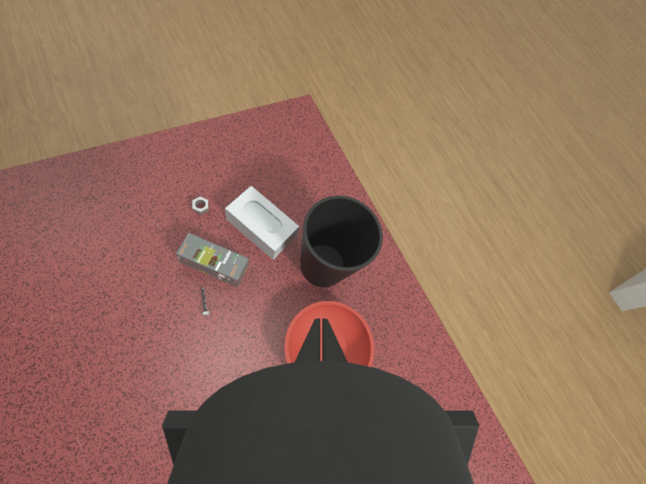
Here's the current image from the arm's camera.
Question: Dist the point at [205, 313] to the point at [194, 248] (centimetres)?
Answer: About 6.3 cm.

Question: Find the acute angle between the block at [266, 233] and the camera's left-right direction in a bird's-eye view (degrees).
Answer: About 39°.

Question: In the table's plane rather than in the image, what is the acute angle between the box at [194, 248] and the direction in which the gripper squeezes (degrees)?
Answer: About 21°.

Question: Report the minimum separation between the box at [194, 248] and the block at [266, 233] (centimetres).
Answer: About 2.3 cm.

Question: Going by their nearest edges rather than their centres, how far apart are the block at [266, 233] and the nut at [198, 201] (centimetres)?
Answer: About 2.1 cm.

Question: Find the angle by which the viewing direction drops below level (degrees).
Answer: About 65°.

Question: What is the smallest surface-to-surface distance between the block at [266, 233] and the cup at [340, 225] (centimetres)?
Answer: About 1.5 cm.

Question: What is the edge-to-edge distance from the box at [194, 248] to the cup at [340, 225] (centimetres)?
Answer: About 5.1 cm.

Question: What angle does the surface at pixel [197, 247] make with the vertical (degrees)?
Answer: About 90°.

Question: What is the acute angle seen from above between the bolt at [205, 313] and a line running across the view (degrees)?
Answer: About 76°.

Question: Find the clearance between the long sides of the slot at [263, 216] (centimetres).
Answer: About 1.9 cm.

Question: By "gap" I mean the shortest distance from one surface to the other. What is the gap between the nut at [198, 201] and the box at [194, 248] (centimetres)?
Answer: About 3.2 cm.

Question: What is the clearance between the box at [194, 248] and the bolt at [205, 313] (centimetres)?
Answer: About 1.4 cm.

